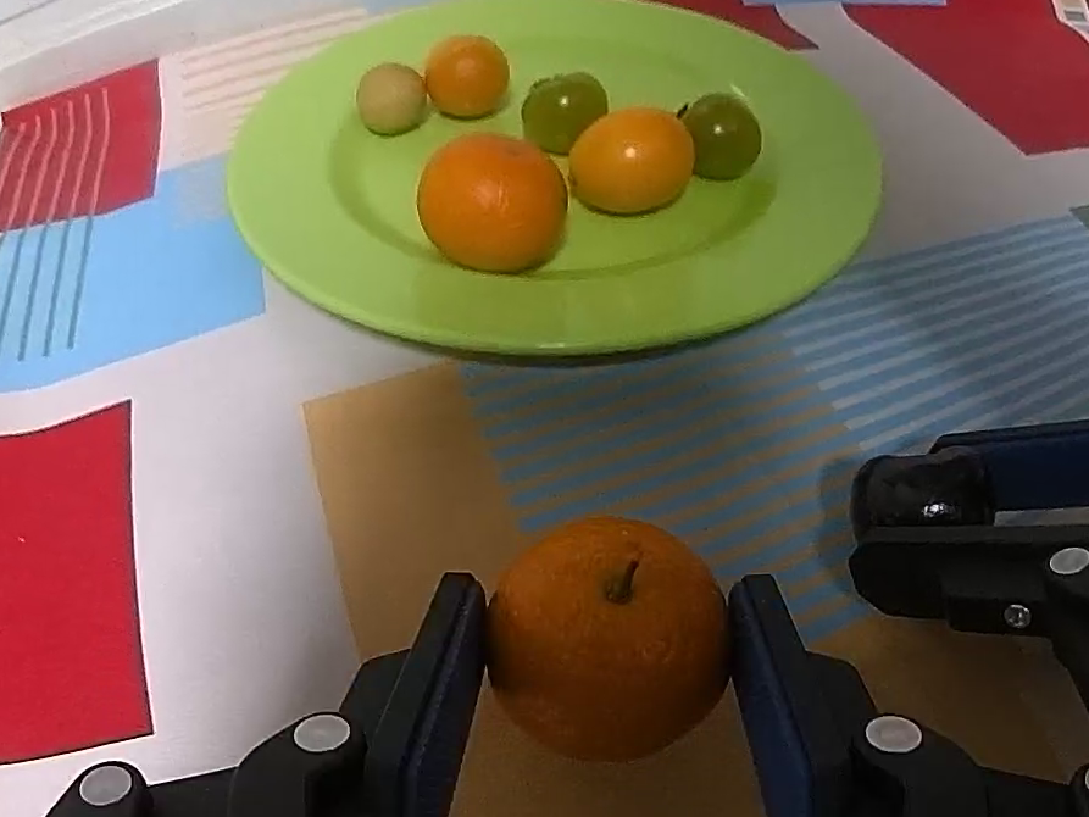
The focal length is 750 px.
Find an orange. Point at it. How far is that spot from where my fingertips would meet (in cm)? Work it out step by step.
Where the fingertips would meet: pixel (605, 598), depth ≈ 13.1 cm
Orange: pixel (605, 633), depth ≈ 10.2 cm
Ahead = object depth - fingertip depth = 10.2 - 13.1 = -2.9 cm
Right of the fingertips ≈ 0.0 cm
Down from the fingertips ≈ -0.2 cm
Straight-line distance = sqrt(ahead^2 + right^2 + down^2) = sqrt((-2.9)^2 + 0.0^2 + (-0.2)^2) = 2.9 cm
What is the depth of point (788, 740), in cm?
8.0
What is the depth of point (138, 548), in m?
0.150
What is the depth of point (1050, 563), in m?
0.099
